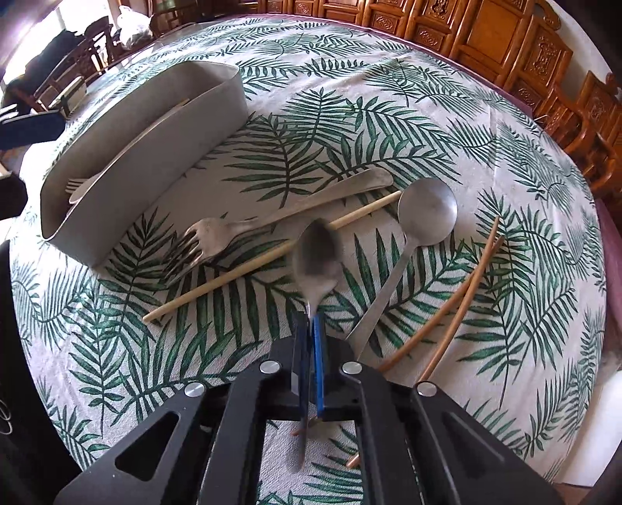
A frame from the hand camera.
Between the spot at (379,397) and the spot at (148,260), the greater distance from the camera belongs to the spot at (148,260).
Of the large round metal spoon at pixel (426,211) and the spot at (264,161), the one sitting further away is the spot at (264,161).
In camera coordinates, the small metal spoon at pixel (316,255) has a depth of 137 millimeters.
